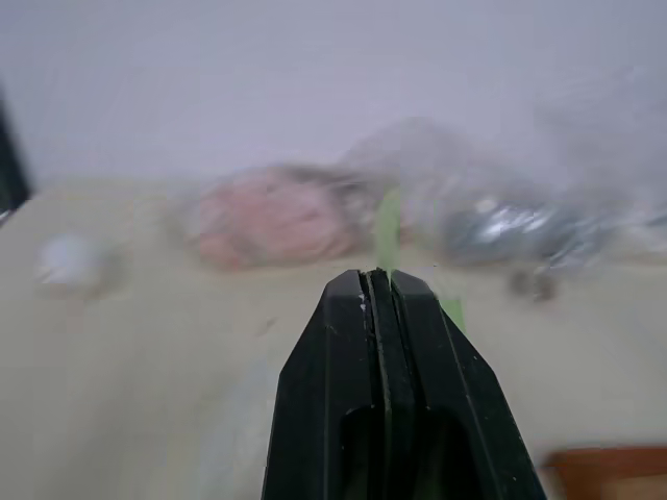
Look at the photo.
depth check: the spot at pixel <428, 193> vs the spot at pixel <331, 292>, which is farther the spot at pixel <428, 193>
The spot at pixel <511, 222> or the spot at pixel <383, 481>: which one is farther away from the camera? the spot at pixel <511, 222>
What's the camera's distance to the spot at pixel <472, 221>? 40.2cm
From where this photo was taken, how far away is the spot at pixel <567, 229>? 43.2cm
